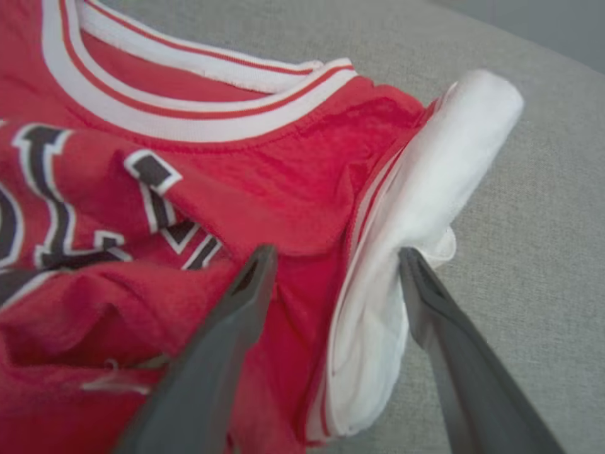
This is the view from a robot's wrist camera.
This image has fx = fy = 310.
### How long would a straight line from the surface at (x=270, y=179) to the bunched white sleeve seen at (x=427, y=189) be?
7.0 centimeters

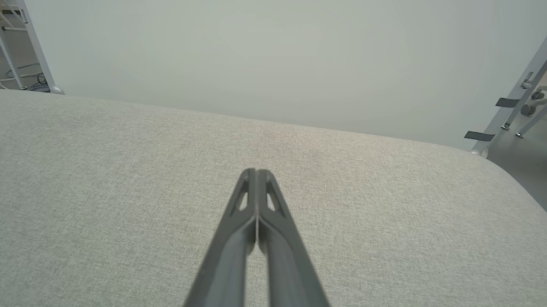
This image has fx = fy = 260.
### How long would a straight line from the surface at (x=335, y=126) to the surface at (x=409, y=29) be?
26.0 centimeters

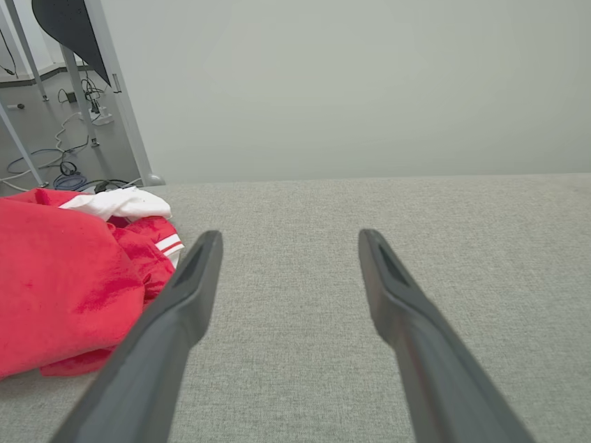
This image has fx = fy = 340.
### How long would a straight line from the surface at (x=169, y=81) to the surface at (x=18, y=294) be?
49.1 centimeters

